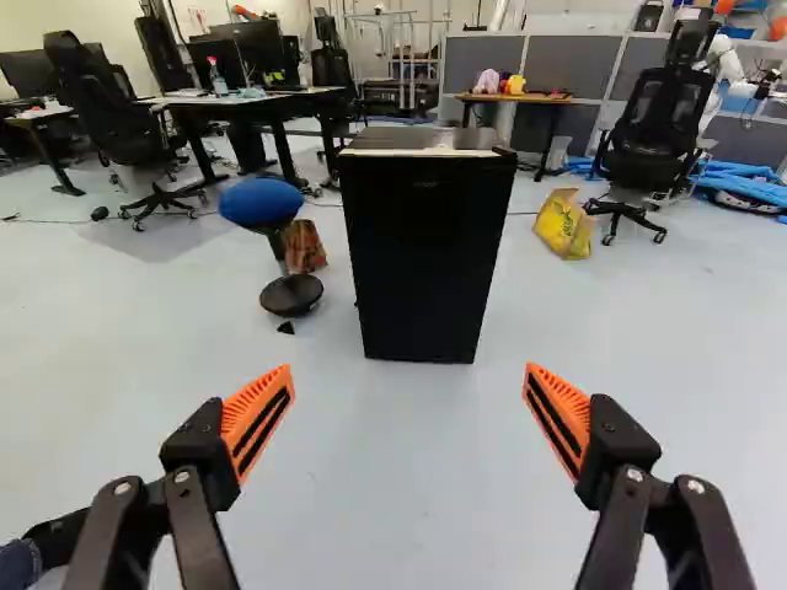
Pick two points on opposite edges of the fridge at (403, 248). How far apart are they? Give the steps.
Physical size ~ 44.2 cm
Opposite edges: (349, 246), (497, 254)
Apparent size = sqrt((497 - 349)**2 + (254 - 246)**2) = 148 px
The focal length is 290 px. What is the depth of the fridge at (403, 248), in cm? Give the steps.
Distance from the camera = focal length * physical size / apparent size = 290 * 44.2 / 148 = 86.6 cm
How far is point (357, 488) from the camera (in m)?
0.860
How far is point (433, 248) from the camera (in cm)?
87.3
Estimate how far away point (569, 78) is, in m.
2.742
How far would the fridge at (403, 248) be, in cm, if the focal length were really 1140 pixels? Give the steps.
Distance from the camera = focal length * physical size / apparent size = 1140 * 44.2 / 148 = 340.5 cm
